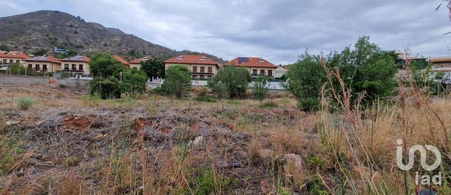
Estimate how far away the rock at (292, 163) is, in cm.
204.1
